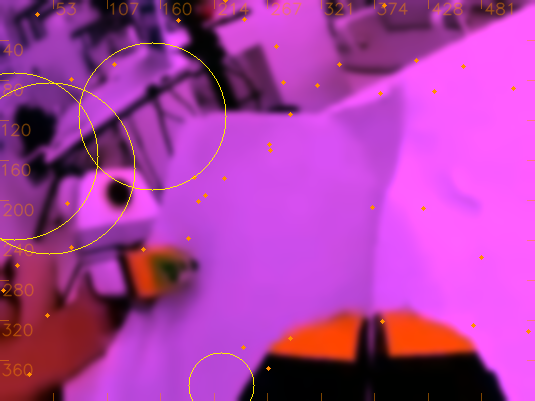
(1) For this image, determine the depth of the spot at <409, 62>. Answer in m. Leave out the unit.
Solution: 1.53
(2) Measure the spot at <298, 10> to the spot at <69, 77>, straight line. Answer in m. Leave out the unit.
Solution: 3.14
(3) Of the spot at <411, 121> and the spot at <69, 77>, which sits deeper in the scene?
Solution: spot at <69, 77>
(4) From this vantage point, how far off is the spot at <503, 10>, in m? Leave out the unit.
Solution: 2.80
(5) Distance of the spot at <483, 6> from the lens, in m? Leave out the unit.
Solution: 2.87
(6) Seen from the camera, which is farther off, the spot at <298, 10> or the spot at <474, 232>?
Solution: spot at <298, 10>
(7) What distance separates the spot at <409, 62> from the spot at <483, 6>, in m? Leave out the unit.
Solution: 2.24
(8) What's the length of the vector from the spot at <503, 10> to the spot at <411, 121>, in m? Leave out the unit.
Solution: 3.47
